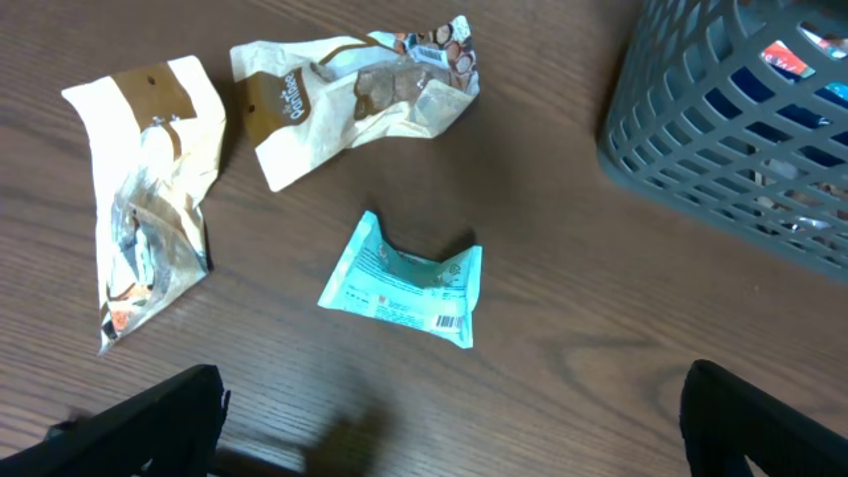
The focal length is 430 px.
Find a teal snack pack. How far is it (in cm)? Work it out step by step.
Location: (403, 277)
Edges: (339, 257), (477, 298)
Apparent size = sqrt((477 - 339)^2 + (298 - 257)^2) = 144 px
Actual size: about 11.6 cm
Depth = focal length * actual size / apparent size = 430 * 11.6 / 144 = 34.6 cm
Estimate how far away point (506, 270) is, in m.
0.390
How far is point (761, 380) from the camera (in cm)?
39.8
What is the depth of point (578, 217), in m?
0.409
